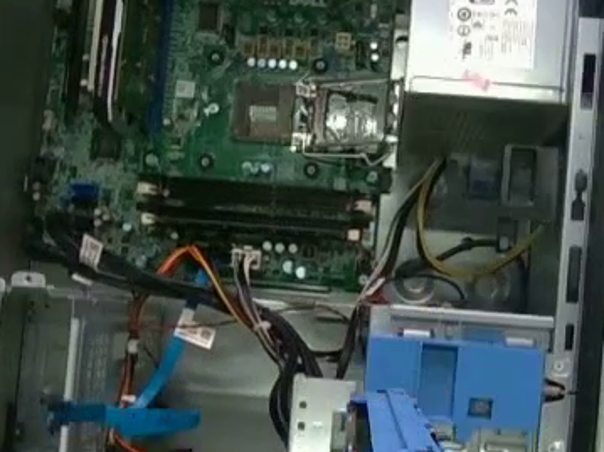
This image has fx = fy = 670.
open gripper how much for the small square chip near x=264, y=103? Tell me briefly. Around 4.0 cm across.
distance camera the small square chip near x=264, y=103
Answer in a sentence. That's 46.6 cm.
